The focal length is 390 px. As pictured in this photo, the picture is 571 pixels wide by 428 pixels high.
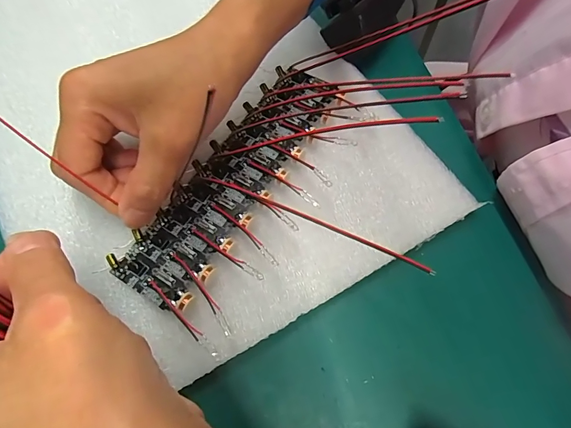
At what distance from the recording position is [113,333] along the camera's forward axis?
0.348 ft

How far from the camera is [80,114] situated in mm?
155

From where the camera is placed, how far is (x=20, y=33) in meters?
0.256

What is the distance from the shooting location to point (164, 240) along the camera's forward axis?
7.48 inches

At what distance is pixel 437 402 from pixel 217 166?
0.155 metres

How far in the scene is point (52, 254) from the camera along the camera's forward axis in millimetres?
134

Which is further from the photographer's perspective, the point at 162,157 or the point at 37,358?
the point at 162,157

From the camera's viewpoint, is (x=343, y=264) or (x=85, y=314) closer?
(x=85, y=314)

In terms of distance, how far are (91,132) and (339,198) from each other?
0.395 ft

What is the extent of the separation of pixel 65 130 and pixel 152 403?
0.115m

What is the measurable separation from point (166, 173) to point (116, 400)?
3.85 inches

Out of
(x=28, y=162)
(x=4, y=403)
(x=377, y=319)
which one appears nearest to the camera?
(x=4, y=403)

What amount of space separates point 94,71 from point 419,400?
7.74 inches

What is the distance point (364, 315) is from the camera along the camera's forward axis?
18.9 cm

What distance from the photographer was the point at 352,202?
204mm

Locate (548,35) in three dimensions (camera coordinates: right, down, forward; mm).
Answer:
(121, -82, 180)

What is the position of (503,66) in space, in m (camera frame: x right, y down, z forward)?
(0.118, -0.080, 0.211)

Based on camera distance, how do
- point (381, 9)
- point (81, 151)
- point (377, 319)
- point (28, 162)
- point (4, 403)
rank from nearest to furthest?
point (4, 403)
point (81, 151)
point (377, 319)
point (28, 162)
point (381, 9)

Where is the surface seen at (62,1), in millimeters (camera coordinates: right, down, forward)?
(-153, -146, 267)

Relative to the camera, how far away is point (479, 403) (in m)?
0.173

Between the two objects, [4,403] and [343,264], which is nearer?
[4,403]

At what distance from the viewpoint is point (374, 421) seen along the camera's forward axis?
169 mm

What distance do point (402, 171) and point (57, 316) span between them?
0.568 ft
